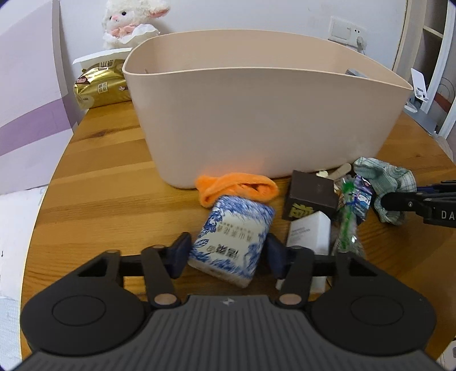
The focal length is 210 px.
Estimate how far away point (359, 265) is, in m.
0.078
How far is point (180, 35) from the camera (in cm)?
23.4
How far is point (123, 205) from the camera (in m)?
0.188
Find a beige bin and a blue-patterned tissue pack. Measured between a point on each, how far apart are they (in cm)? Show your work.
Beige bin: pixel (268, 103), depth ~ 13.8 cm
Blue-patterned tissue pack: pixel (228, 245), depth ~ 14.2 cm
Offset in the image plane ~ 10.1 cm
Depth offset = 14.2 - 13.8 = 0.4 cm
Distance = sqrt(offset in the image plane**2 + depth offset**2) = sqrt(10.1**2 + 0.4**2) = 10.1 cm
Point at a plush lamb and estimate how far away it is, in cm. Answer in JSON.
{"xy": [127, 26], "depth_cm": 31.1}
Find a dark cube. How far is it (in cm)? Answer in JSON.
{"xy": [311, 193], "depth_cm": 16.1}
